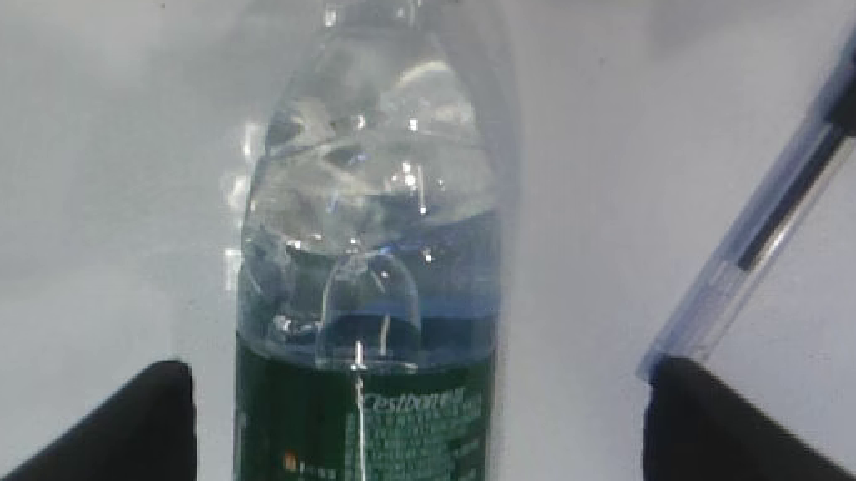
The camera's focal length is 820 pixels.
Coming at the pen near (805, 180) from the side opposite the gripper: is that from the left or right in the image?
right
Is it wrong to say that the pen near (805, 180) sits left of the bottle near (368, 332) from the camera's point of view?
yes
